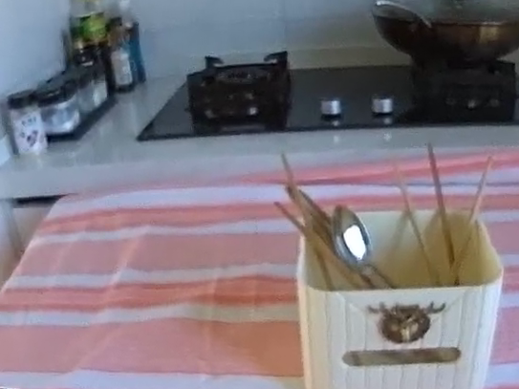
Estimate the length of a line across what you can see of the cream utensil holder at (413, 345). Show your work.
Actual size ≈ 15.6 cm
Edges: (299, 310), (497, 306)
Apparent size = √((497 - 299)² + (310 - 306)²) = 198 px
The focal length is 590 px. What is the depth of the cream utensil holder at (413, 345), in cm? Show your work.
Depth = focal length × actual size / apparent size = 590 × 15.6 / 198 = 46.5 cm
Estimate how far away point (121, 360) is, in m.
0.562
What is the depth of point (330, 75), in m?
1.250
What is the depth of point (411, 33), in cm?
98.0
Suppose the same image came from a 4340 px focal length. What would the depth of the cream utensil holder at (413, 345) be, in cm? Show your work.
Depth = focal length × actual size / apparent size = 4340 × 15.6 / 198 = 341.9 cm
